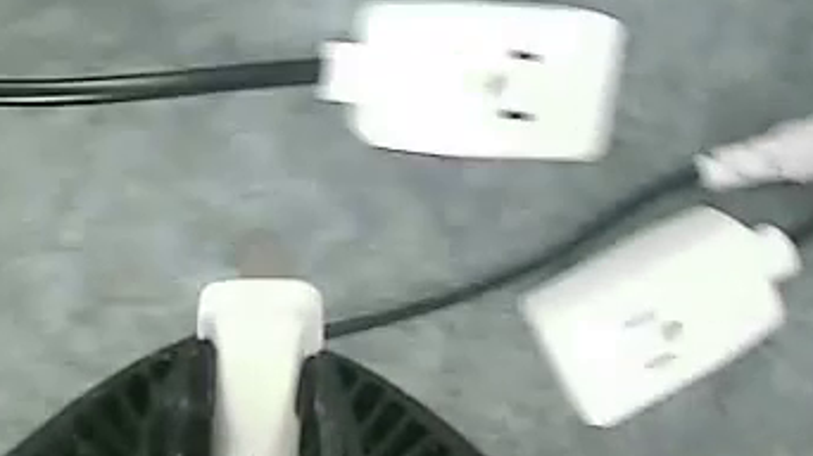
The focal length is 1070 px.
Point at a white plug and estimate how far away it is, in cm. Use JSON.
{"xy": [440, 77], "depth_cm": 21.2}
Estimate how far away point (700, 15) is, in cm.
23.4
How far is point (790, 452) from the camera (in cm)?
26.9
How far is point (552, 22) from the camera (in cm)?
21.2
